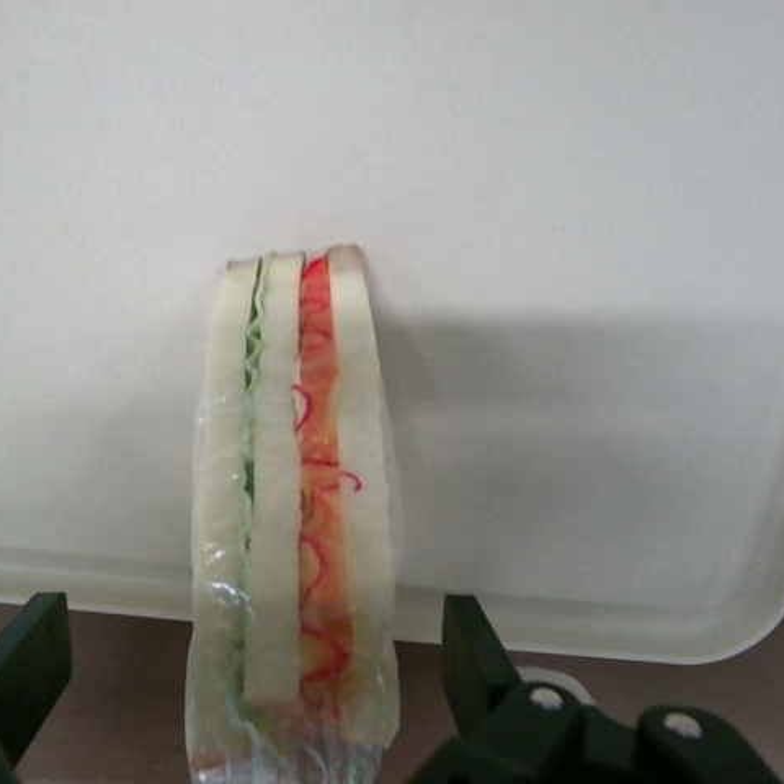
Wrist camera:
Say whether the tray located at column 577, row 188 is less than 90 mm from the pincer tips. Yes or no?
no

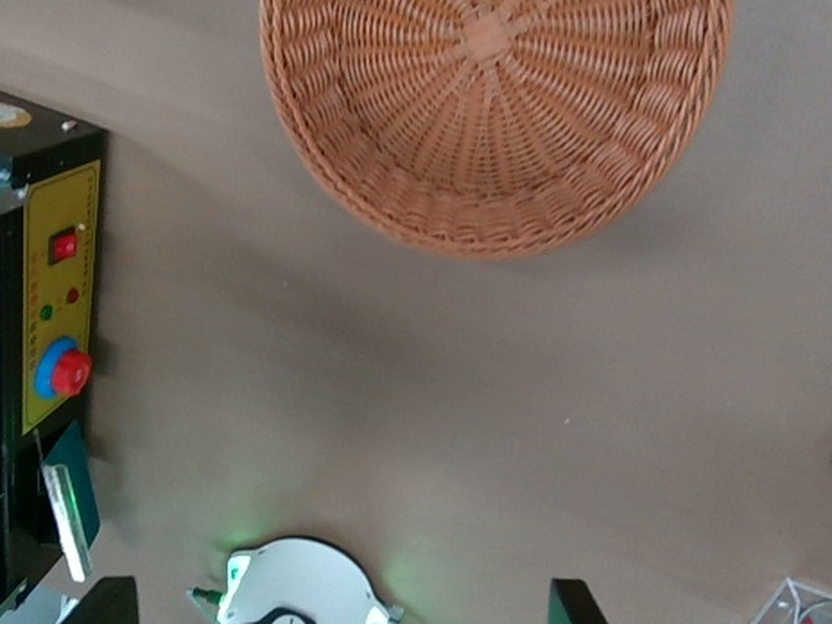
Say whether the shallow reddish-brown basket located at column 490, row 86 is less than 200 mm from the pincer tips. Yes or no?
no

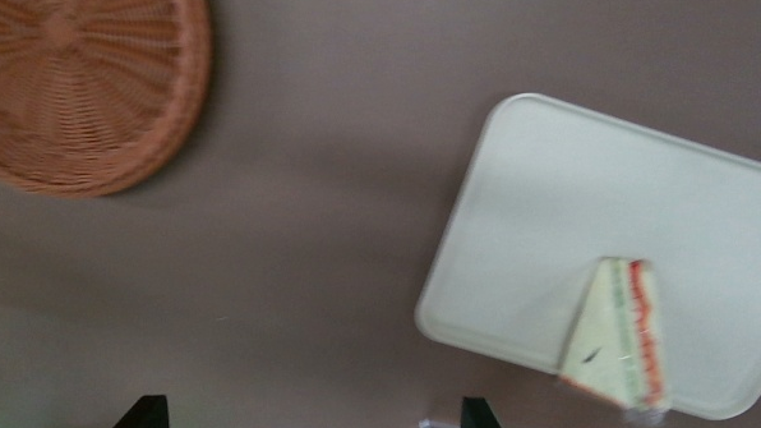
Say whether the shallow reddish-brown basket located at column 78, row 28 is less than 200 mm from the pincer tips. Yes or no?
no

